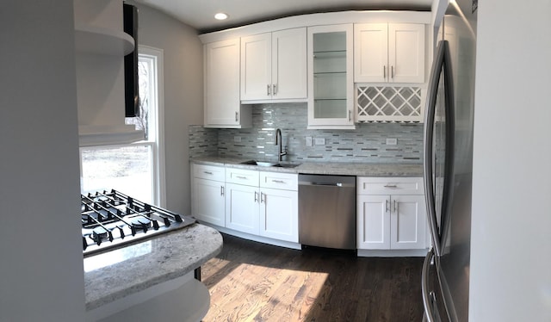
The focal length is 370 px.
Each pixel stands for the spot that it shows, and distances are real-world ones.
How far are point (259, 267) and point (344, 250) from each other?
92 cm

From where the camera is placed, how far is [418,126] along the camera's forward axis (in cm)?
392

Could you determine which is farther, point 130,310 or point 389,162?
point 389,162

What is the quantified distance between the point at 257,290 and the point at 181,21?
317 cm

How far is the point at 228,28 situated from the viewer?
4.58 m

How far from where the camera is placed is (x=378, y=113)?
12.3 feet

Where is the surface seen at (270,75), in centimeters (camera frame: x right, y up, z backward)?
(-5, 96, -414)

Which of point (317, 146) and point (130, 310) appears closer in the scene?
point (130, 310)

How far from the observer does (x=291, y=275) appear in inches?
126

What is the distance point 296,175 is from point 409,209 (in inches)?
44.1

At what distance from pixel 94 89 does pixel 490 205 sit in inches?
53.5

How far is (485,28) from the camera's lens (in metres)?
0.62

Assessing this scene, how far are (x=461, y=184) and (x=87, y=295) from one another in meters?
1.00

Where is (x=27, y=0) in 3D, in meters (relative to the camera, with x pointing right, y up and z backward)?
(-0.51, 0.33, -0.76)

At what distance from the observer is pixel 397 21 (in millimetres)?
3600

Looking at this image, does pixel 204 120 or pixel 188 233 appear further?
pixel 204 120

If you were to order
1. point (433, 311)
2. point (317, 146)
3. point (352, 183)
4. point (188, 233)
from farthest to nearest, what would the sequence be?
point (317, 146) > point (352, 183) > point (188, 233) > point (433, 311)

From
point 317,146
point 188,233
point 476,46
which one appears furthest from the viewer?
point 317,146

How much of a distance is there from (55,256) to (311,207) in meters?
2.98

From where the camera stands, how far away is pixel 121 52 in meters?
1.41

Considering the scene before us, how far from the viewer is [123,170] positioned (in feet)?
12.6

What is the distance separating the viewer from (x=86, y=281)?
3.62 ft

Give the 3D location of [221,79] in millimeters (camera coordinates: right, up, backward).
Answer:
(-664, 1004, -4551)
